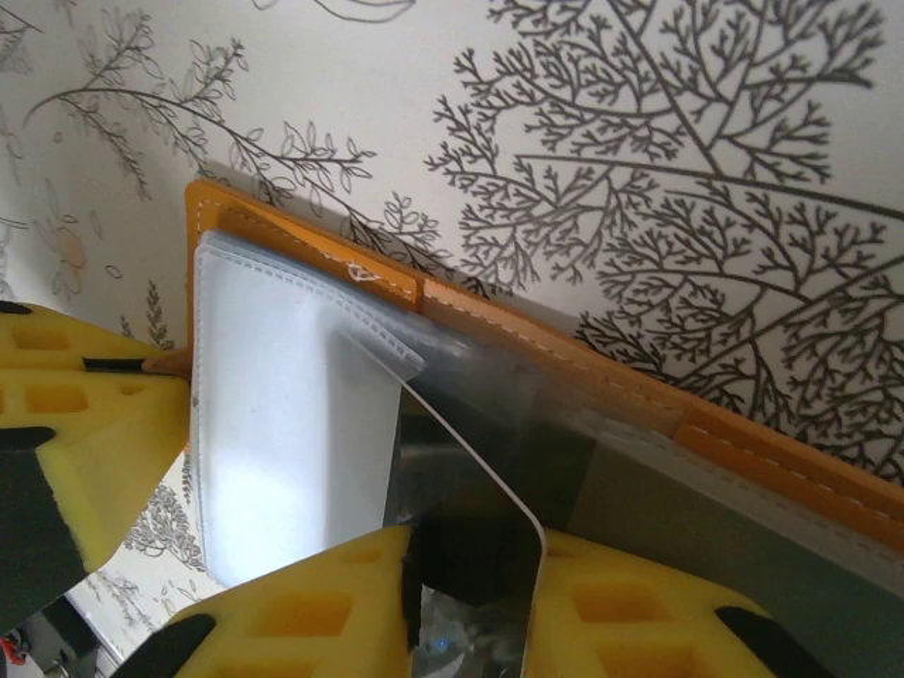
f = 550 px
1. The holder seen at (593,370): offset from the fingertips, in the hand frame?
Getting the fingertips onto the holder seen at (593,370) requires moving 1.9cm right, 3.3cm up and 0.2cm forward.
2. The shiny grey credit card seen at (459,473): offset from the fingertips, in the hand frame?
Getting the fingertips onto the shiny grey credit card seen at (459,473) requires moving 0.1cm left, 1.5cm up and 0.1cm forward.
